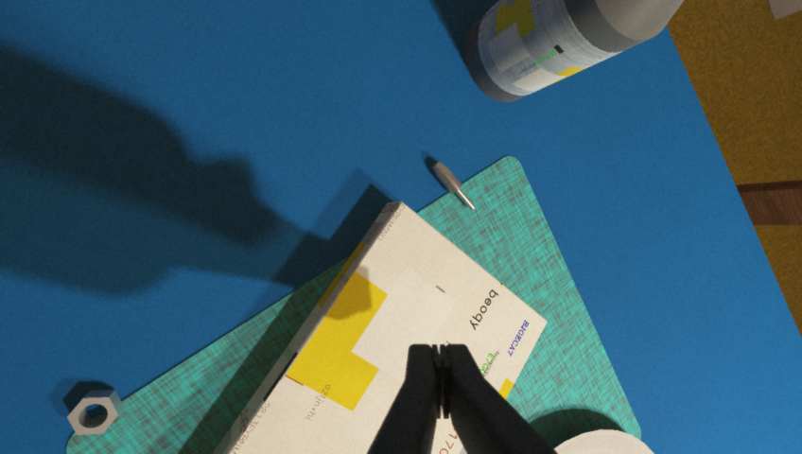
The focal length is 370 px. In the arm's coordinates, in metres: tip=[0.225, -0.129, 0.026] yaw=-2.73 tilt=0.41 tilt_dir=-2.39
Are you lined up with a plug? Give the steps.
Plug: at (451, 182)
Where the gripper would land: (393, 334)
Error right in the picture: about 0.043 m
Error up in the picture: about 0.087 m
Picture right, in the arm's axes = (cos(yaw), sin(yaw)) = (cos(-2.73), sin(-2.73)) = (-0.916, -0.400)
Picture up, in the arm's axes = (-sin(yaw), cos(yaw)) = (0.400, -0.916)
Move = error right * picture right + error up * picture up = 0.043 * (-0.916, -0.400) + 0.087 * (0.400, -0.916) = (-0.005, -0.097) m
Goal = tip + move = (0.225, -0.129) + (-0.005, -0.097) = (0.220, -0.226) m
Length of the move = sqrt((-0.005)^2 + (-0.097)^2) = 0.097 m
Lined up (within 0.02 m)? 0.097 >= 0.02, so no
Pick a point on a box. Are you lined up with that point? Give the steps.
Box: at (374, 337)
Where the gripper would land: (393, 334)
Error right in the picture: about -0.012 m
Error up in the picture: about 0.000 m
Picture right, in the arm's axes = (cos(yaw), sin(yaw)) = (cos(-2.73), sin(-2.73)) = (-0.916, -0.400)
Picture up, in the arm's axes = (-sin(yaw), cos(yaw)) = (0.400, -0.916)
Move = error right * picture right + error up * picture up = -0.012 * (-0.916, -0.400) + 0.000 * (0.400, -0.916) = (0.011, 0.005) m
Goal = tip + move = (0.225, -0.129) + (0.011, 0.005) = (0.236, -0.124) m
Length of the move = sqrt(0.011^2 + 0.005^2) = 0.012 m
Lined up (within 0.02 m)? 0.012 < 0.02, so yes
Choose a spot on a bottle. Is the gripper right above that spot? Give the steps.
Bottle: at (554, 40)
Where the gripper would land: (393, 334)
Error right in the picture: about 0.069 m
Error up in the picture: about 0.153 m
Picture right, in the arm's axes = (cos(yaw), sin(yaw)) = (cos(-2.73), sin(-2.73)) = (-0.916, -0.400)
Picture up, in the arm's axes = (-sin(yaw), cos(yaw)) = (0.400, -0.916)
Move = error right * picture right + error up * picture up = 0.069 * (-0.916, -0.400) + 0.153 * (0.400, -0.916) = (-0.002, -0.168) m
Goal = tip + move = (0.225, -0.129) + (-0.002, -0.168) = (0.223, -0.297) m
Length of the move = sqrt((-0.002)^2 + (-0.168)^2) = 0.168 m
Lined up (within 0.02 m)? 0.168 >= 0.02, so no
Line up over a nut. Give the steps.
Nut: at (92, 424)
Where the gripper would land: (393, 334)
Error right in the picture: about -0.140 m
Error up in the picture: about -0.030 m
Picture right, in the arm's axes = (cos(yaw), sin(yaw)) = (cos(-2.73), sin(-2.73)) = (-0.916, -0.400)
Picture up, in the arm's axes = (-sin(yaw), cos(yaw)) = (0.400, -0.916)
Move = error right * picture right + error up * picture up = -0.140 * (-0.916, -0.400) + (-0.030) * (0.400, -0.916) = (0.116, 0.083) m
Goal = tip + move = (0.225, -0.129) + (0.116, 0.083) = (0.341, -0.046) m
Length of the move = sqrt(0.116^2 + 0.083^2) = 0.143 m
Lined up before moving (within 0.02 m)? 0.143 >= 0.02, so no
